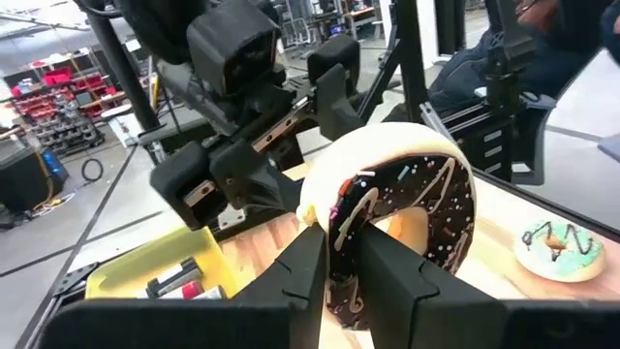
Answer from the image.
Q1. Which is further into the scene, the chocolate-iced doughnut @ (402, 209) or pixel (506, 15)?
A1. pixel (506, 15)

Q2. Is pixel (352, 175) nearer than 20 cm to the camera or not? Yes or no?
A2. Yes

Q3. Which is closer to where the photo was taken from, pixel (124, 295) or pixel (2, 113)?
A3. pixel (124, 295)

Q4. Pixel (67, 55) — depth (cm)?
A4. 435.1

